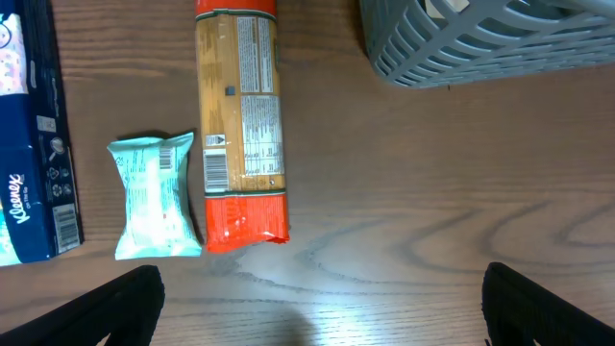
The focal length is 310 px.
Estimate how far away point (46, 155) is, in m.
0.297
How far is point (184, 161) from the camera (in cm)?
32.4
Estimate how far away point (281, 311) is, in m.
0.352
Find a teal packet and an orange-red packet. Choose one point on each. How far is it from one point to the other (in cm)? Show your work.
Teal packet: pixel (157, 196), depth ≈ 30.7 cm
Orange-red packet: pixel (240, 125), depth ≈ 31.0 cm
Gap across the image ≈ 10.8 cm
Depth gap = 31.0 - 30.7 = 0.3 cm
Straight-line distance = √(gap across the image² + depth gap²) = √(10.8² + 0.3²) = 10.8 cm
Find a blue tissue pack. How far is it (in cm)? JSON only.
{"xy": [28, 144], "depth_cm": 28.0}
